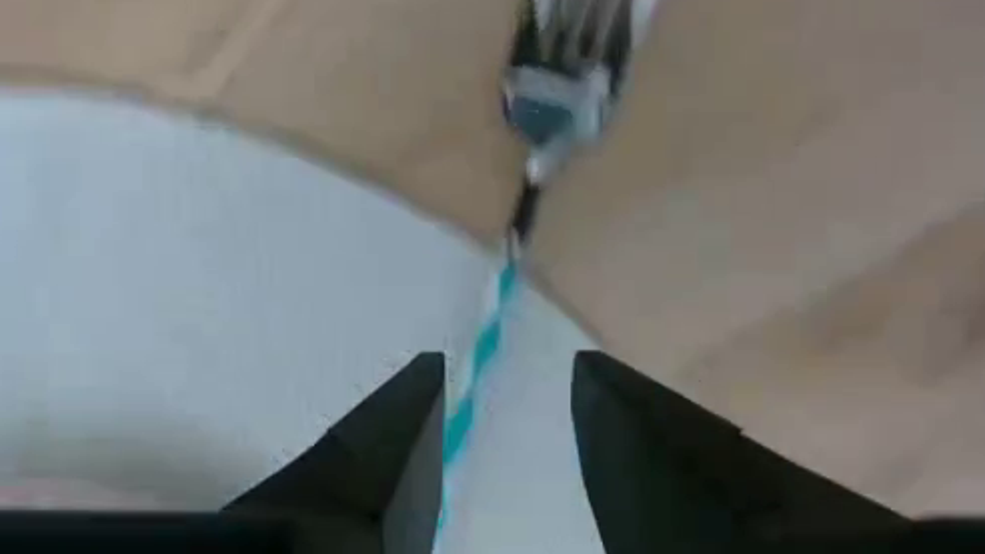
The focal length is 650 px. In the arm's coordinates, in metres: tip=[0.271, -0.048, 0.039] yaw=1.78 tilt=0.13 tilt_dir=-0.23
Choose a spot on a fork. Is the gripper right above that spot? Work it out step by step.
Fork: pixel (573, 51)
Spot straight below the gripper: (502, 254)
Error right in the picture ≈ 0.013 m
Error up in the picture ≈ 0.045 m
Picture right, in the arm's axes = (cos(yaw), sin(yaw)) = (cos(1.78), sin(1.78)) = (-0.208, 0.978)
Picture up, in the arm's axes = (-sin(yaw), cos(yaw)) = (-0.978, -0.208)
Move = error right × picture right + error up × picture up = 0.013 × (-0.208, 0.978) + 0.045 × (-0.978, -0.208) = (-0.047, 0.003) m
New position = tip + move = (0.271, -0.048) + (-0.047, 0.003) = (0.224, -0.045) m
Length of the move = √((-0.047)² + 0.003²) = 0.047 m
Lined up (within 0.02 m)? 0.047 ≥ 0.02, so no
